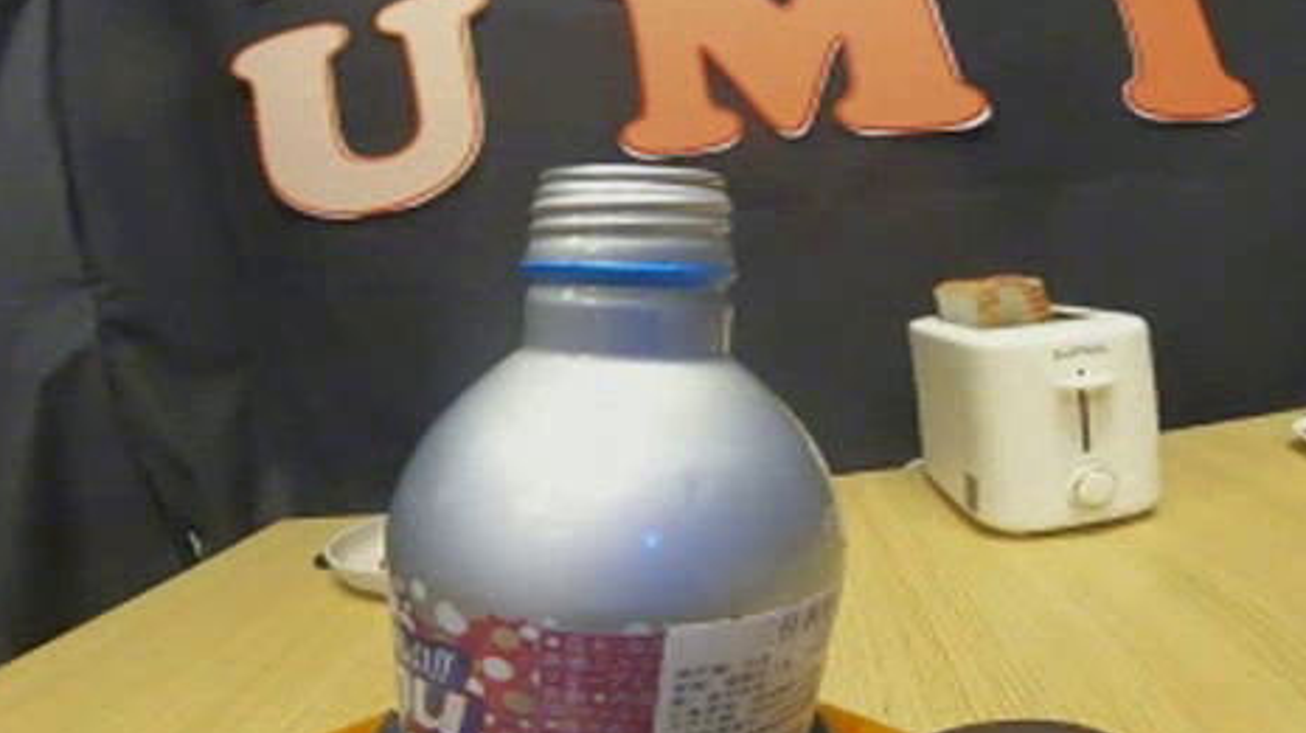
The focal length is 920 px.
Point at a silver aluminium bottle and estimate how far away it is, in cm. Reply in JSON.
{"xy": [619, 554], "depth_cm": 9.8}
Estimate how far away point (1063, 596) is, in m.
0.451
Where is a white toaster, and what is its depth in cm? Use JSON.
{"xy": [1032, 391], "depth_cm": 54.7}
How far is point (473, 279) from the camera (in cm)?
98.6
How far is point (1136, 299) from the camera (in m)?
0.810
